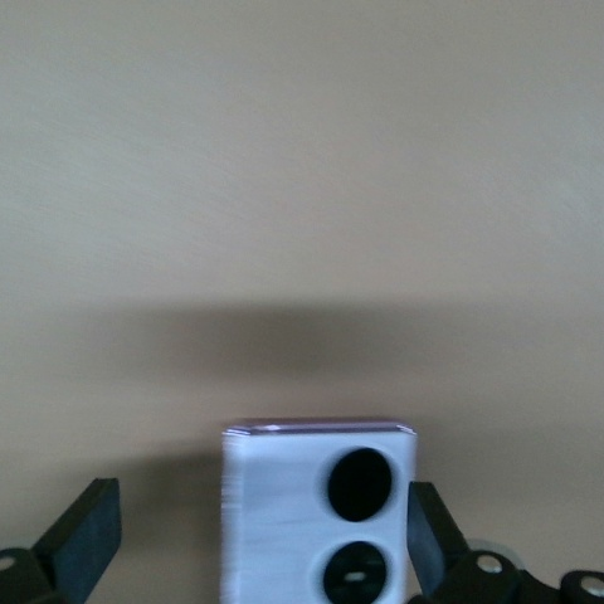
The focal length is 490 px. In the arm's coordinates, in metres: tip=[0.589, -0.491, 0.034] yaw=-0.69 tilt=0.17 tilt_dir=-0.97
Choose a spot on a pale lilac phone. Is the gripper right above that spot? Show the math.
Pale lilac phone: at (318, 508)
Where the gripper would land: (261, 472)
Error right in the picture: about 0.021 m
Error up in the picture: about -0.016 m
Picture right, in the arm's axes = (cos(yaw), sin(yaw)) = (cos(-0.69), sin(-0.69)) = (0.771, -0.637)
Picture up, in the arm's axes = (-sin(yaw), cos(yaw)) = (0.637, 0.771)
Move = error right * picture right + error up * picture up = 0.021 * (0.771, -0.637) + (-0.016) * (0.637, 0.771) = (0.006, -0.026) m
Goal = tip + move = (0.589, -0.491) + (0.006, -0.026) = (0.595, -0.517) m
Distance to move = sqrt(0.006^2 + (-0.026)^2) = 0.027 m
Lined up (within 0.02 m)? 0.027 >= 0.02, so no
